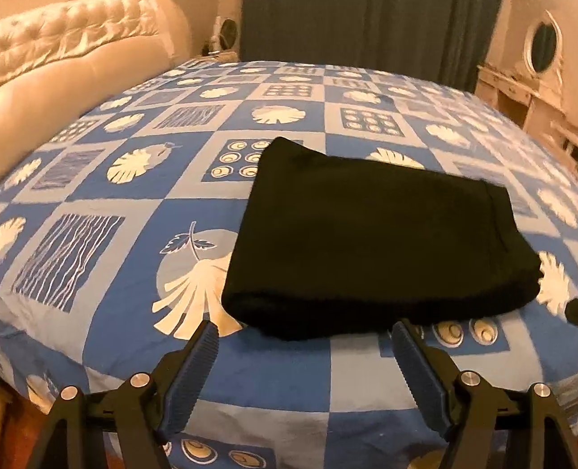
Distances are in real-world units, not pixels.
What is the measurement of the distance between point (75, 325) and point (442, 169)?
23.61 inches

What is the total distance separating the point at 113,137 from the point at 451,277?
75.1 cm

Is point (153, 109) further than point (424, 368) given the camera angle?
Yes

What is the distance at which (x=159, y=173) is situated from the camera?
418mm

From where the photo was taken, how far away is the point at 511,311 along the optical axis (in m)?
0.221

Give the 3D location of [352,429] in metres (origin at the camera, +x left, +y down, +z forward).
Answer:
(-0.045, 0.141, 0.159)

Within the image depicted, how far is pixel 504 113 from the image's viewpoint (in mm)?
1843

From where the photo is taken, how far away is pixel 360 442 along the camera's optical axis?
0.153m

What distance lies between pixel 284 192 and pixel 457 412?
0.810 ft

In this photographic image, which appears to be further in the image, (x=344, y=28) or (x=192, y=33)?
(x=344, y=28)

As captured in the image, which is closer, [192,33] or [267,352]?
[267,352]

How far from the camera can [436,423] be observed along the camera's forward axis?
0.059 metres

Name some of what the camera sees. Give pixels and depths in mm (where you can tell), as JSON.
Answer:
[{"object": "cream tufted headboard", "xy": [57, 55]}, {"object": "oval mirror", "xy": [541, 45]}, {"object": "blue patterned bedsheet", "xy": [93, 238], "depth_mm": 297}]

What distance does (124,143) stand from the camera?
53.2cm

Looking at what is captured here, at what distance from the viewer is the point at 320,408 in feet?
0.558

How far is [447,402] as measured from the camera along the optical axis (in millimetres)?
59

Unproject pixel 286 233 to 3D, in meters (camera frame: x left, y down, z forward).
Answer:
(0.002, -0.001, 0.235)

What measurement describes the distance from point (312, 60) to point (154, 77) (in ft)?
6.387
